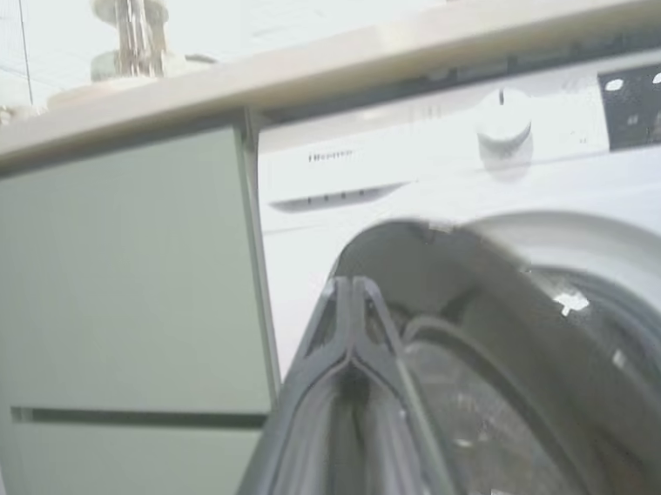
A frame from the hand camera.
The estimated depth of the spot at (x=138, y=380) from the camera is 63.0cm.
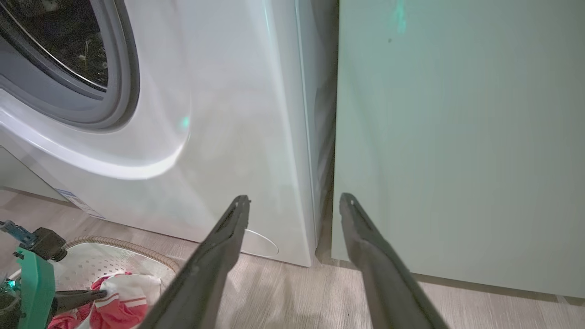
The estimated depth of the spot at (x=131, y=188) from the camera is 36.8cm.
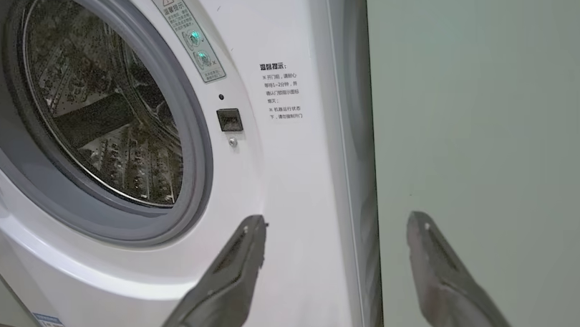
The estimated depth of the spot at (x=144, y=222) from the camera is 49.1cm.
